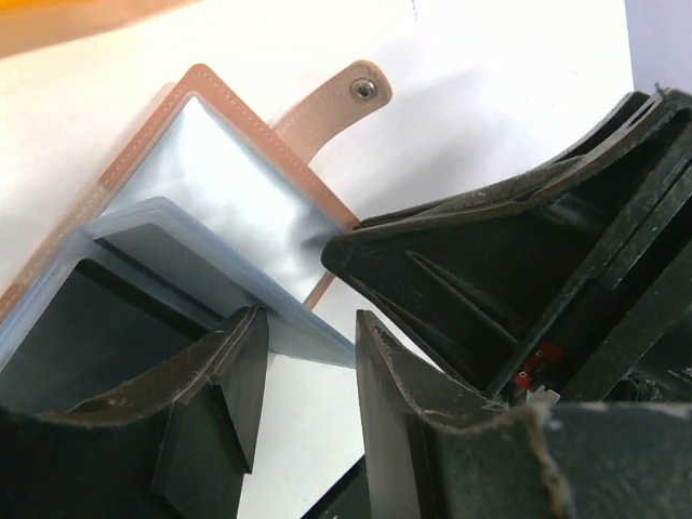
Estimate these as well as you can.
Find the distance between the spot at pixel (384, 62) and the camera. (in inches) Close to 9.8 in.
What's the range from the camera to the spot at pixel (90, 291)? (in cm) Depth: 15.9 cm.
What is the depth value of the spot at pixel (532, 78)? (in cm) It's 34.7 cm away.
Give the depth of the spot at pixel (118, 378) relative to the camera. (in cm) The depth is 16.6 cm.
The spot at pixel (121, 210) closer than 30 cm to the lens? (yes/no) Yes
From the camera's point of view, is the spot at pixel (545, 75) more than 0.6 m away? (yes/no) No
